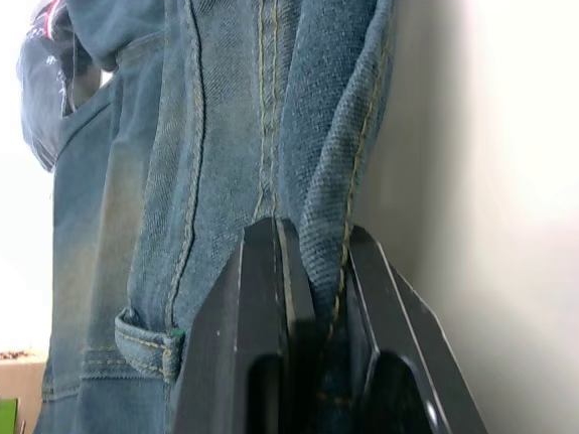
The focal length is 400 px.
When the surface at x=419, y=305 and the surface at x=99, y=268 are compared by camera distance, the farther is the surface at x=99, y=268.
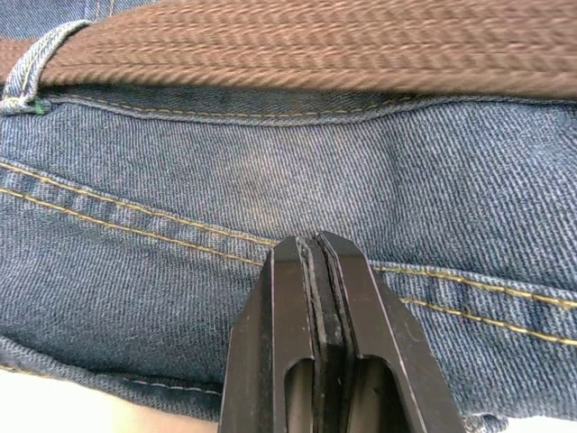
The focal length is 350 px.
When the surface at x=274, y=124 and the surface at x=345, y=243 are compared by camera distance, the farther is the surface at x=274, y=124.
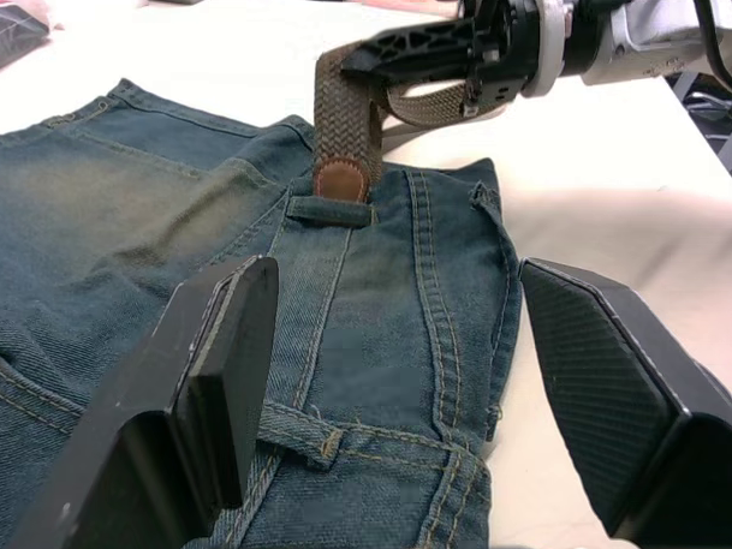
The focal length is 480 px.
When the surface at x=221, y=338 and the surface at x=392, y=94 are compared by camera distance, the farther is the surface at x=392, y=94.
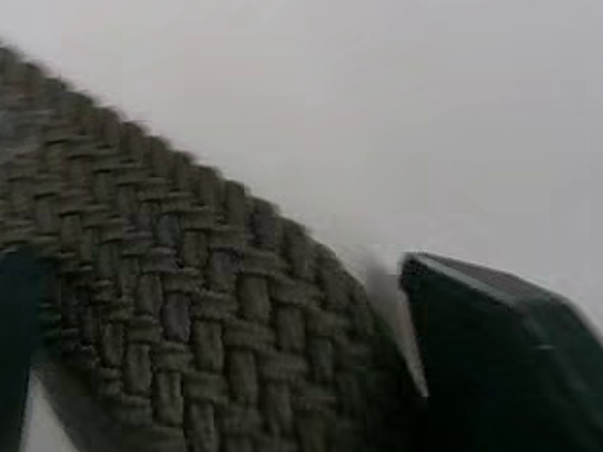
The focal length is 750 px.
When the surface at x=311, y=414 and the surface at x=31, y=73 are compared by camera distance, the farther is the surface at x=31, y=73.
